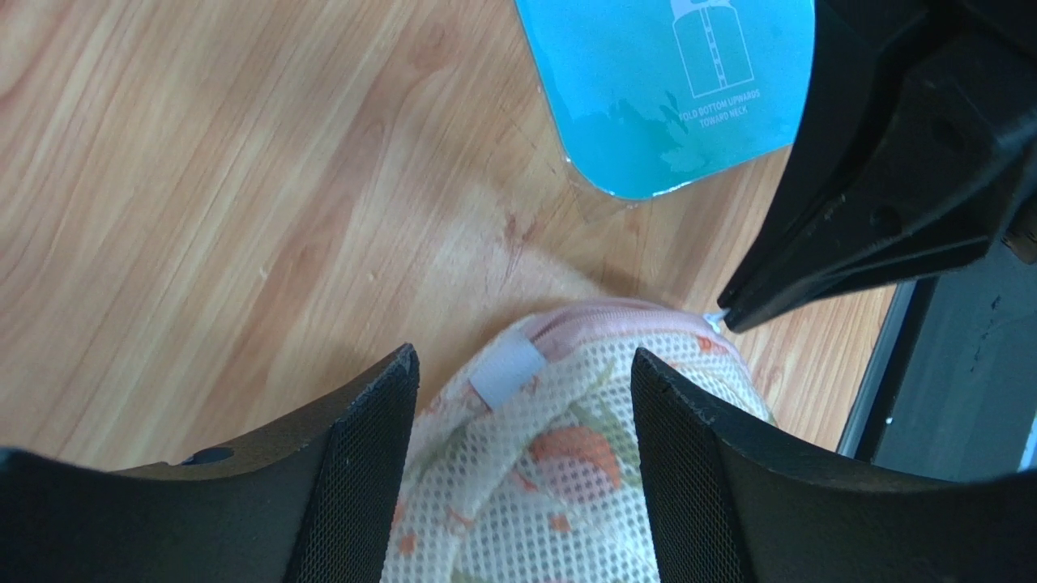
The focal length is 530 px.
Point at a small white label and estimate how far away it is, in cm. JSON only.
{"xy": [513, 361], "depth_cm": 16.7}
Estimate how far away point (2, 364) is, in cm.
14.6
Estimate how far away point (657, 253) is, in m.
0.223
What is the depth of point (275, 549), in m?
0.066
